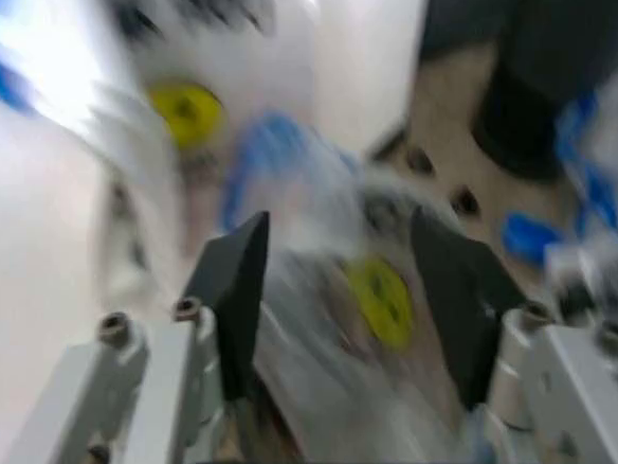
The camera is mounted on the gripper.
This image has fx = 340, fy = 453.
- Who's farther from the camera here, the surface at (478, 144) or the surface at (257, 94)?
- the surface at (478, 144)
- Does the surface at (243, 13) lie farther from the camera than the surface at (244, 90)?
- no
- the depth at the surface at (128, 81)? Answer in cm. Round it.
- approx. 23 centimetres
